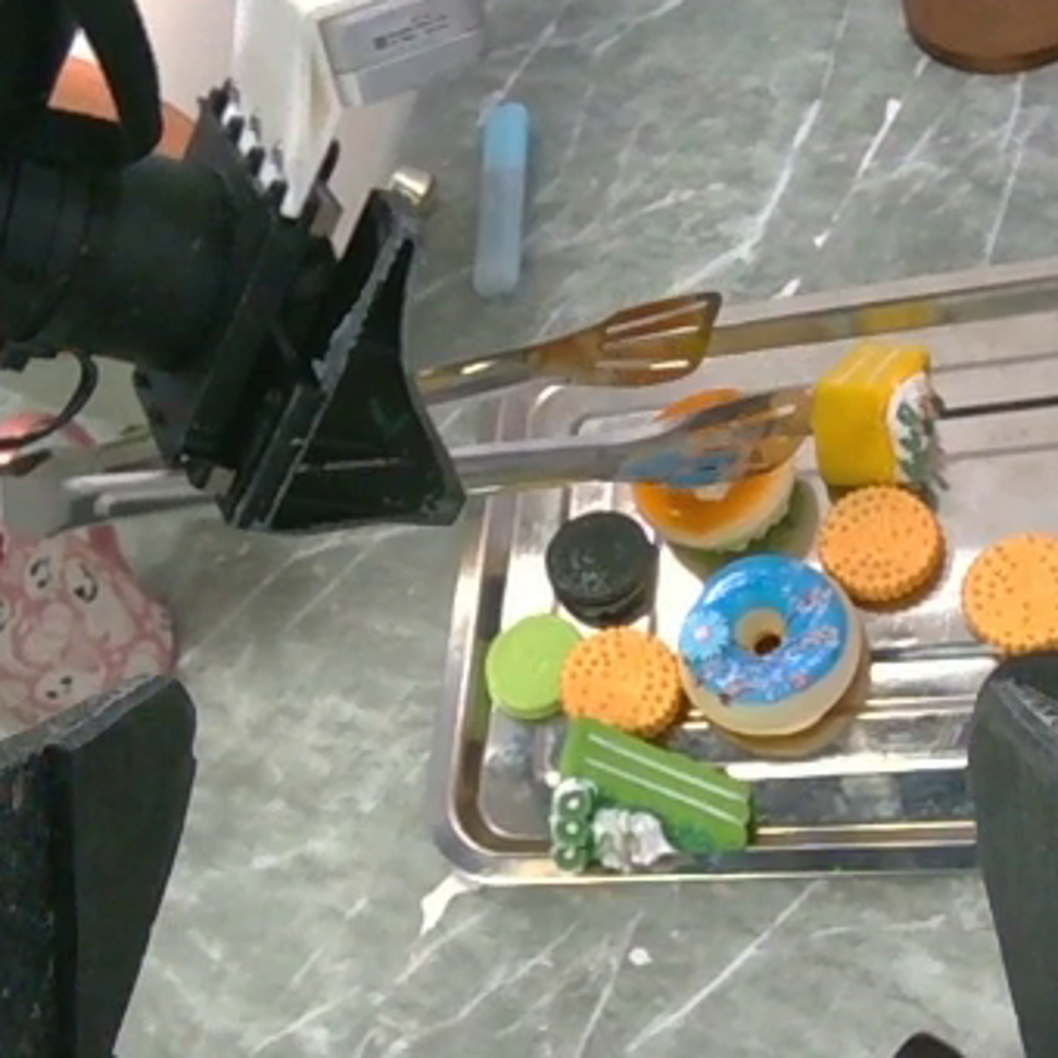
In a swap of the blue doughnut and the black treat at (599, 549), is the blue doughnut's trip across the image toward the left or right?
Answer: Left
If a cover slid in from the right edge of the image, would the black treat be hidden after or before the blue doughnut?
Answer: After
